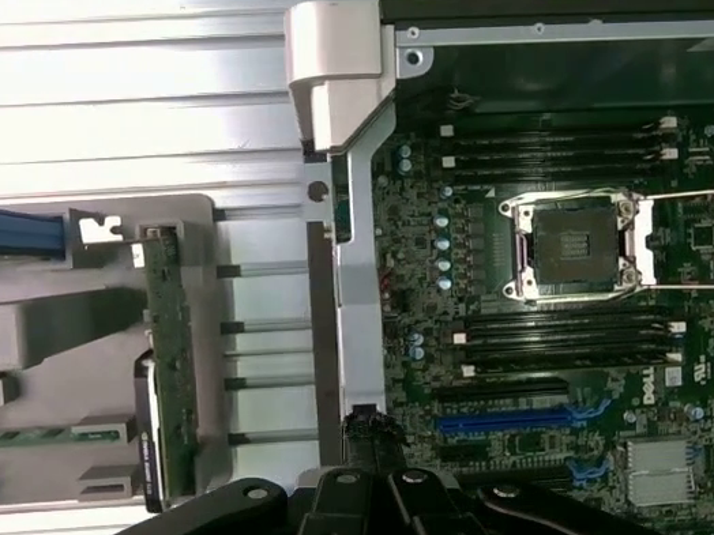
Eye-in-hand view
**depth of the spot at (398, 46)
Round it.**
8 in.

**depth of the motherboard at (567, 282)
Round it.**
14 in.

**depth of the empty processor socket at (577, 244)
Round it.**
14 in.

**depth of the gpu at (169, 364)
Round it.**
12 in.

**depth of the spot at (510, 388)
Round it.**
14 in.

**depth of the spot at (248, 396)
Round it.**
15 in.

